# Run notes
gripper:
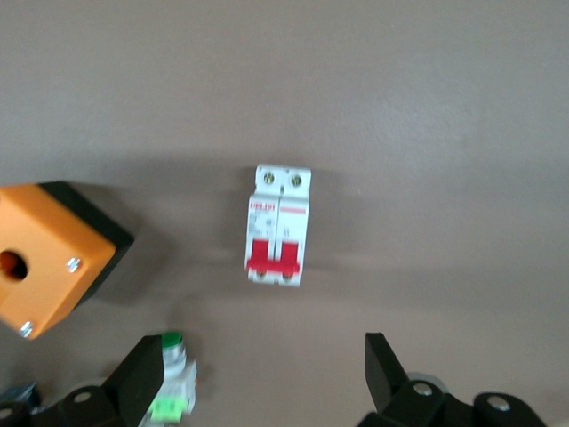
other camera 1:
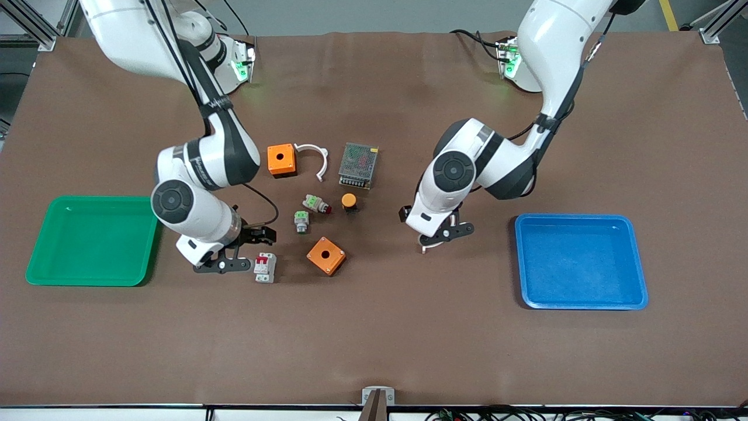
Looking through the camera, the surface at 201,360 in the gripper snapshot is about 29 cm away.
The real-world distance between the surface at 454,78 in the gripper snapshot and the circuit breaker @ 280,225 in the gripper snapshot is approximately 17 cm.
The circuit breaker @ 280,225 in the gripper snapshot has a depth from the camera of 21 cm.
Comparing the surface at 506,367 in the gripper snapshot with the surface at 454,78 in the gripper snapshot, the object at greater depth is the surface at 506,367 in the gripper snapshot.
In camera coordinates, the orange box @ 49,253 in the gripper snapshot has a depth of 21 cm.
